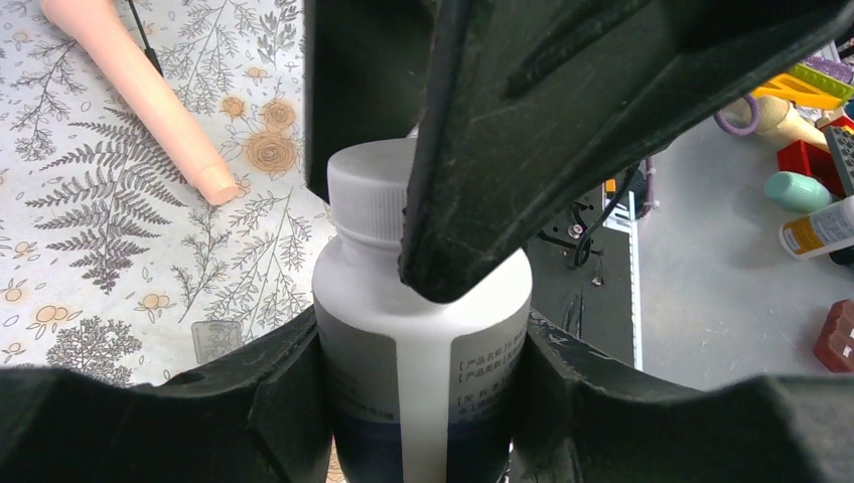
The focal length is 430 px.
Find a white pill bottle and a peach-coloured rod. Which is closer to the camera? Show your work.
White pill bottle: pixel (419, 354), depth ≈ 8.3 cm
Peach-coloured rod: pixel (96, 39), depth ≈ 33.5 cm
Compare the depths: 8.3 < 33.5
Closer: white pill bottle
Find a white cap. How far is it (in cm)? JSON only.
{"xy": [369, 170], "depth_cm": 8.0}
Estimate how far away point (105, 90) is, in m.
0.354
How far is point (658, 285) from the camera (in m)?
0.447
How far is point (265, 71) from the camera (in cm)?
40.7
